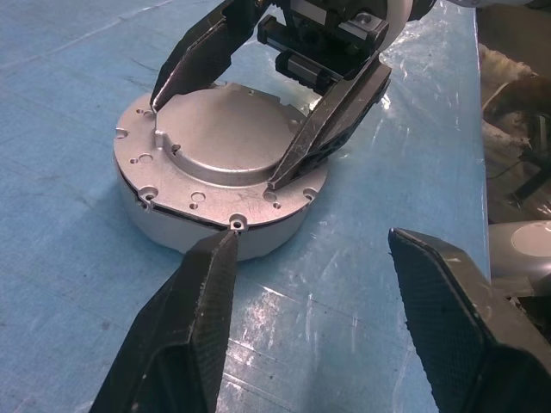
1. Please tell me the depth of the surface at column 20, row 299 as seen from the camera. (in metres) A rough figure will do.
0.13 metres
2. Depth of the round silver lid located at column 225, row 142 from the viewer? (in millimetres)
141 millimetres
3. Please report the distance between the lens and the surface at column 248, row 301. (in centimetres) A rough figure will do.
15 centimetres
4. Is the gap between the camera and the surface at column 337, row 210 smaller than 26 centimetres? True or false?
True
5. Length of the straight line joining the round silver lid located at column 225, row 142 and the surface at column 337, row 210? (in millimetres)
80 millimetres
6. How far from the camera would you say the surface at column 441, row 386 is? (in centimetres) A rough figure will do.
7 centimetres
